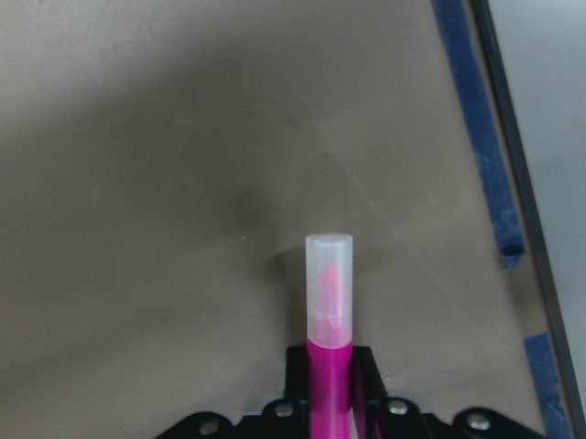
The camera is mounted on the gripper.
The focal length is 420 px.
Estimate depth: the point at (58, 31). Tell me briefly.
The point at (58, 31) appears at a camera distance of 14.5 centimeters.
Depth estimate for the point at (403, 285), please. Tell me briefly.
The depth of the point at (403, 285) is 16.7 centimeters.
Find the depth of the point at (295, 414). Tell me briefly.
Relative to the camera, the point at (295, 414) sits at a depth of 11.1 centimeters.
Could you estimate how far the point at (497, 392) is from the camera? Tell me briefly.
Looking through the camera, the point at (497, 392) is about 17.8 centimeters away.
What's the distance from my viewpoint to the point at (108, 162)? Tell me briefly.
In this image, the depth of the point at (108, 162) is roughly 15.3 centimeters.
